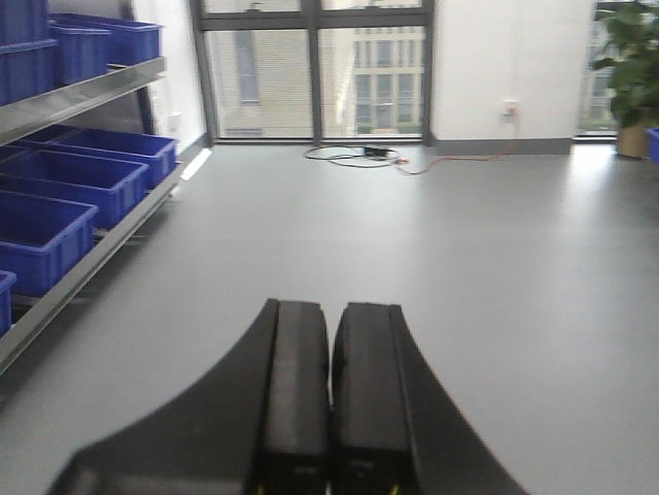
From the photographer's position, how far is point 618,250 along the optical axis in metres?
2.132

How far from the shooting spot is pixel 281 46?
3620 mm

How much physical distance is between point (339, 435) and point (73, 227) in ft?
5.457

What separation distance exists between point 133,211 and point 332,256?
33.11 inches

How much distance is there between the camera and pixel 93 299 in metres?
1.903

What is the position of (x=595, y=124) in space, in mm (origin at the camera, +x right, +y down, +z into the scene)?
(1945, -708, 3587)

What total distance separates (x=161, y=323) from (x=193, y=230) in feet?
2.576

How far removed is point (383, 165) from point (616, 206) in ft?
4.377

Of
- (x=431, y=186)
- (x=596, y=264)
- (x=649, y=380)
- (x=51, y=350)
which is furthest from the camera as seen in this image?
(x=431, y=186)

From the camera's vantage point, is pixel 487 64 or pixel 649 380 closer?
pixel 649 380

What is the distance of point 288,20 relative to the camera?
3.540 meters

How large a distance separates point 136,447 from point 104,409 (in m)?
1.496

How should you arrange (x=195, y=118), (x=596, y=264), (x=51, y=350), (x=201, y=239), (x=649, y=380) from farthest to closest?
(x=195, y=118)
(x=201, y=239)
(x=596, y=264)
(x=51, y=350)
(x=649, y=380)

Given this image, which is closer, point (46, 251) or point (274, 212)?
point (46, 251)

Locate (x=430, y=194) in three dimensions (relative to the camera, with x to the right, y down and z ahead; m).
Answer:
(0.621, -0.171, 2.782)

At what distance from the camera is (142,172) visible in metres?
2.183

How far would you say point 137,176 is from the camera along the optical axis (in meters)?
2.135

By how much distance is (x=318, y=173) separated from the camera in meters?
3.196

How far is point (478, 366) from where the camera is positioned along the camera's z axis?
4.781 ft

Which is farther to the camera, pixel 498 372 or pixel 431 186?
pixel 431 186

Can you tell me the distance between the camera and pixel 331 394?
0.327 ft

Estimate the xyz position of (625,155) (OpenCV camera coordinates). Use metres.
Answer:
(1.984, -0.453, 3.305)

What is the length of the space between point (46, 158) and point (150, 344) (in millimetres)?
1020
